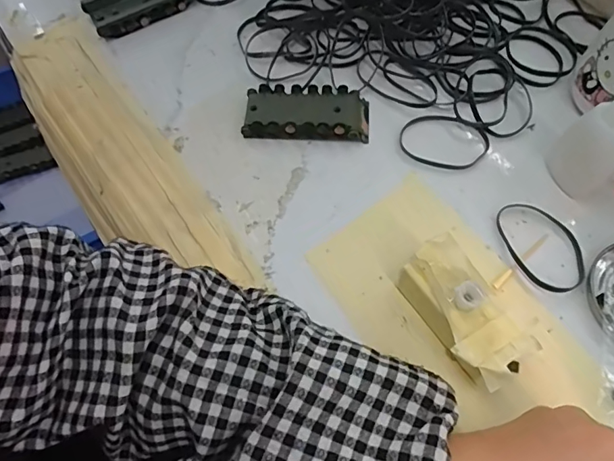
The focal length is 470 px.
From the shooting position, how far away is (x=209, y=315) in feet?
0.804

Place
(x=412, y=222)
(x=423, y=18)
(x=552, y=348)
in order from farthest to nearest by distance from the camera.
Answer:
(x=423, y=18), (x=412, y=222), (x=552, y=348)

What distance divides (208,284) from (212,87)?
0.683ft

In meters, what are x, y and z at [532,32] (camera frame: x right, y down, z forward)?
(0.201, -0.176, 0.412)

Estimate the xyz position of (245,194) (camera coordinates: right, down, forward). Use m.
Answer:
(-0.045, -0.026, 0.346)

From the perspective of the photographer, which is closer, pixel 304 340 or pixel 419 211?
pixel 304 340

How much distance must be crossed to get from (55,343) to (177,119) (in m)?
0.216

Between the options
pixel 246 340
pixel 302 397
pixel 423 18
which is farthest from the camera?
pixel 423 18

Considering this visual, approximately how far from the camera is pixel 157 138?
0.373m

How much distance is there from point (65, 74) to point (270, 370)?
12.66 inches

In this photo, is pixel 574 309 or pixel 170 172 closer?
pixel 574 309

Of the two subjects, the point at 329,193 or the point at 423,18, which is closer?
the point at 329,193

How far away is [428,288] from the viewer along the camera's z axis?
27.5 cm

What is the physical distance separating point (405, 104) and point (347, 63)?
63 mm

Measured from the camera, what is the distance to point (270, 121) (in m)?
0.359

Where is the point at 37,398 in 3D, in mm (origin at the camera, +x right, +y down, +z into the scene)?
(-123, 77, 220)

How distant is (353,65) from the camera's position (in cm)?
40.1

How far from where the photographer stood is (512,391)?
276 millimetres

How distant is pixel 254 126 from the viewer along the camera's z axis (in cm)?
36.2

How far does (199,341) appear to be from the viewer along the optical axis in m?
0.230

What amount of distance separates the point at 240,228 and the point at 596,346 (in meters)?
0.241

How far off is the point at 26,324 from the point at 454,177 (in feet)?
0.929

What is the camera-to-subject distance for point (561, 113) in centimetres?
37.2
